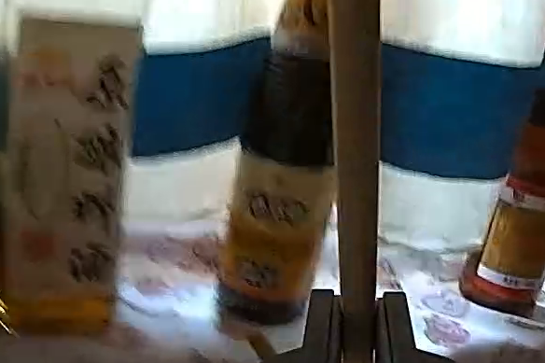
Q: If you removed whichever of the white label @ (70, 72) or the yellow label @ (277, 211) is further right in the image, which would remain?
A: The white label
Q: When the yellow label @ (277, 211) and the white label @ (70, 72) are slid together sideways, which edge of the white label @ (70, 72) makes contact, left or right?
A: Right
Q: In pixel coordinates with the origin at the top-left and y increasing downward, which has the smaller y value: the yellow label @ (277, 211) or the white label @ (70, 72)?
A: The white label
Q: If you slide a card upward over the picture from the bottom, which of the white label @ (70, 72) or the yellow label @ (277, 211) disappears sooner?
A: The yellow label
